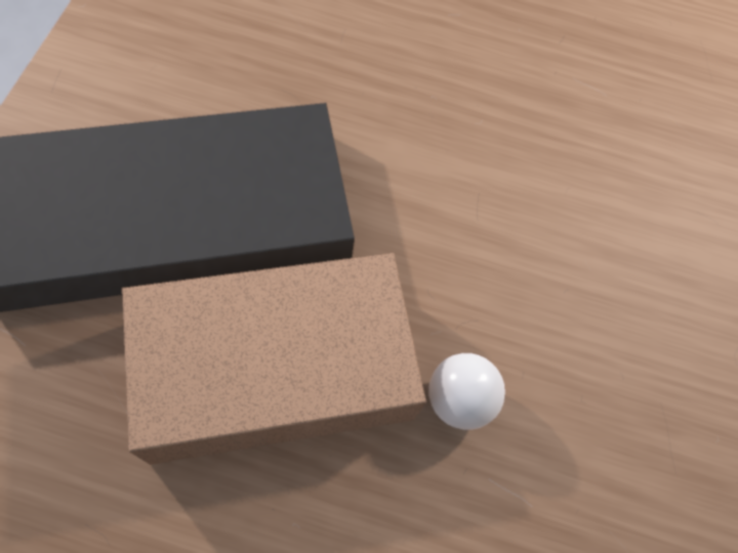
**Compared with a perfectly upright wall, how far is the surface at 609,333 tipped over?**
about 90°

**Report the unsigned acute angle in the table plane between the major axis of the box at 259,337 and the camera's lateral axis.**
about 10°

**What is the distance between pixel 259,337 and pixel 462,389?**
about 11 cm

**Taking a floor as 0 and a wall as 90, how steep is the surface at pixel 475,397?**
about 24°

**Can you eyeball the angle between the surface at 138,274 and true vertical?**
about 0°

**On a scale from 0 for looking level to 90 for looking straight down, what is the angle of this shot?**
about 66°

